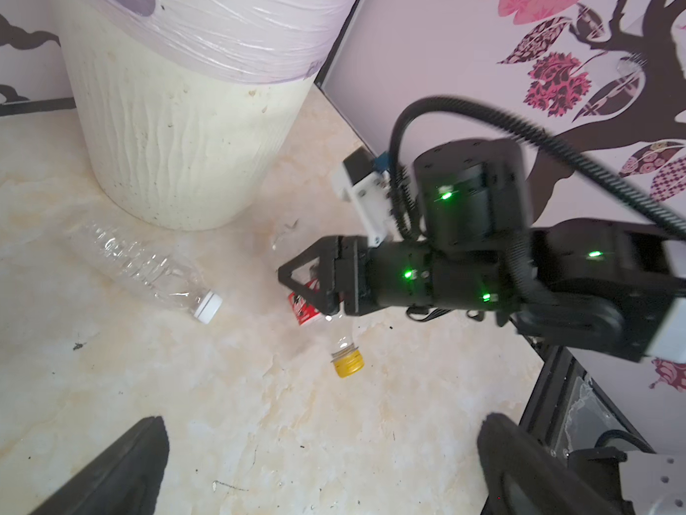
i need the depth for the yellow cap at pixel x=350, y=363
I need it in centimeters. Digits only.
38.2
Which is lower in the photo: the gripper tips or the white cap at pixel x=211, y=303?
the gripper tips
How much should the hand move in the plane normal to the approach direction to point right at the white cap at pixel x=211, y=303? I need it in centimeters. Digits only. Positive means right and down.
-11.6, 12.7
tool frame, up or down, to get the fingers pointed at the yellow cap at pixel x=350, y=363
down
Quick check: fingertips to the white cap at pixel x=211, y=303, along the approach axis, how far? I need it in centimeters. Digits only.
23.9
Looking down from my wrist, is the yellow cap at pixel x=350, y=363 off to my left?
no
